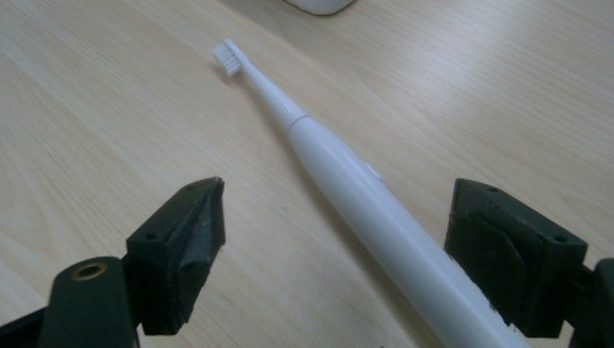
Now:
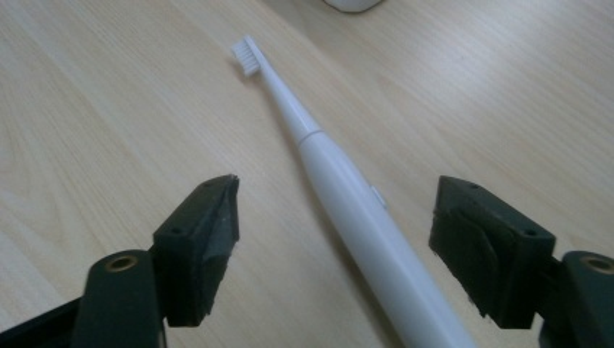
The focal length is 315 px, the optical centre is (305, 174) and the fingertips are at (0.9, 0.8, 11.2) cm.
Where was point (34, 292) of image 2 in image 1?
[22, 304]
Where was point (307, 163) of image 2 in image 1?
[298, 149]
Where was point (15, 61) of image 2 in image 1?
out of view
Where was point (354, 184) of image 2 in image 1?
[347, 161]
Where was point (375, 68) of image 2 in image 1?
[353, 62]
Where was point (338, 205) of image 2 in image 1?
[334, 182]
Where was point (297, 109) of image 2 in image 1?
[282, 99]
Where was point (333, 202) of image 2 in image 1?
[329, 180]
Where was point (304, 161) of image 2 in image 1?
[295, 148]
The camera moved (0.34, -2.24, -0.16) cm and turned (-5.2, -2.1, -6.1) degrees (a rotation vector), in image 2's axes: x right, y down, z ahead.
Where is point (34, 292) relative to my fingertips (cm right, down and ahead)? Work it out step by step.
Match in image 1: (22, 304)
Lens distortion: small
Corrected for the turn = (22, 304) rotated by (5.2, 2.1, 6.1) degrees = (40, 240)
Disparity in y = 240 - 292 = -52 px
Pixels from centre = 240 - 174 = 66 px
Depth = (focal length × move down - pixels from centre × move ahead) / disparity = (315 × (-2.24) - 66 × (-0.16)) / (-52) = (-705.6 - (-10.56)) / (-52) = -695.04 / (-52) = 13.4 cm
Right of the camera ≈ -11.7 cm
Down from the camera ≈ 5.0 cm
From the fingertips = (right, down, depth) - fingertips = (-11.7, 5.0, 13.4) - (0.9, 0.8, 11.2) = (-12.6, 4.2, 2.2) cm
Is that point where the fingertips would close? no
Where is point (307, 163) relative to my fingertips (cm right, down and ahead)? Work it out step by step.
Match in image 1: (298, 149)
Lens distortion: small
Corrected for the turn = (298, 149) rotated by (5.2, 2.1, 6.1) degrees = (314, 120)
Disparity in y = 120 - 163 = -43 px
Pixels from centre = 120 - 174 = -54 px
Depth = (focal length × move down - pixels from centre × move ahead) / disparity = (315 × (-2.24) - (-54) × (-0.16)) / (-43) = (-705.6 - 8.64) / (-43) = -714.24 / (-43) = 16.6 cm
Right of the camera = (x - centre x) × depth / focal length = (307 - 305) × 16.6 / 315 = 0.1 cm
Down from the camera = (y - centre y) × depth / focal length = (163 - 174) × 16.6 / 315 = -0.6 cm
From the fingertips = (right, down, depth) - fingertips = (0.1, -0.6, 16.6) - (0.9, 0.8, 11.2) = (-0.8, -1.4, 5.4) cm
Is that point where the fingertips would close? no
